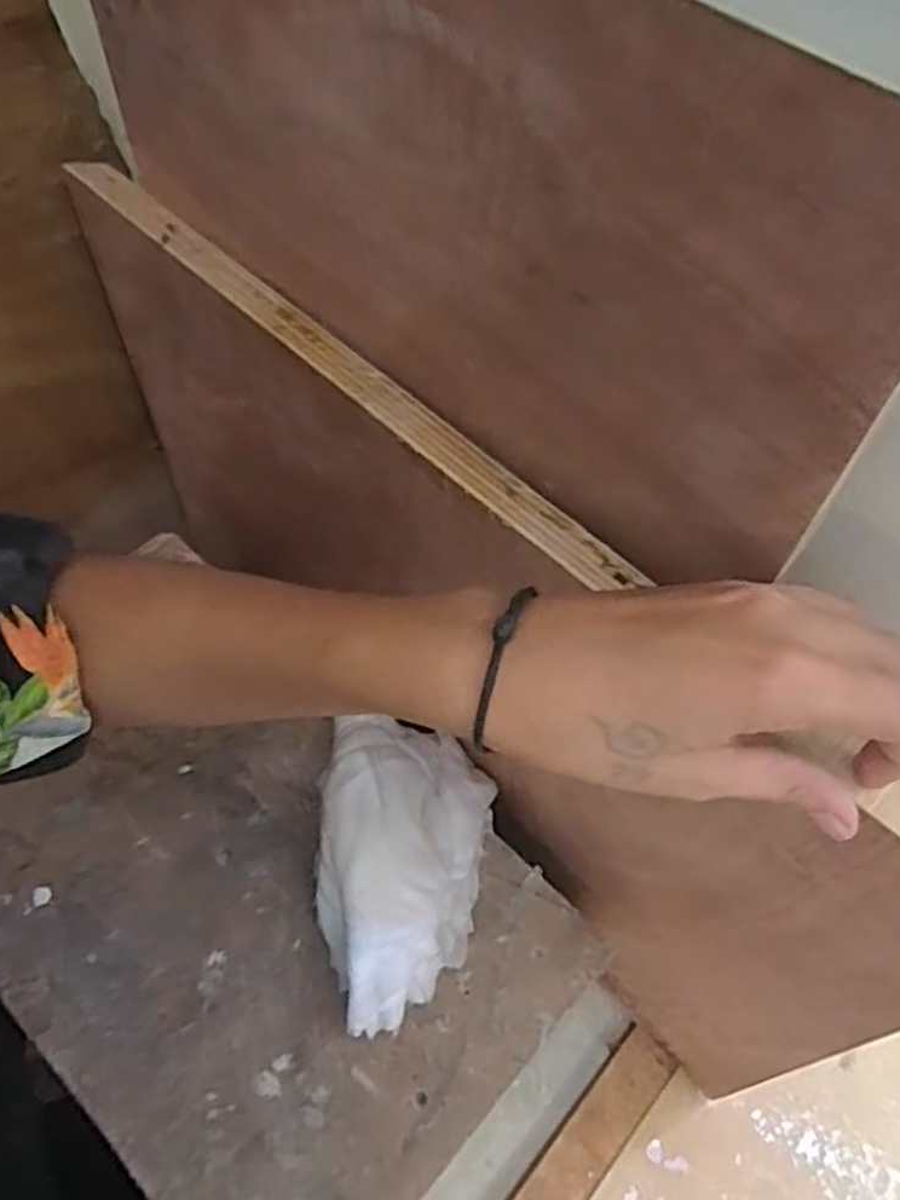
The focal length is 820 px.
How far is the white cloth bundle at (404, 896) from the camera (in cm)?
43.5
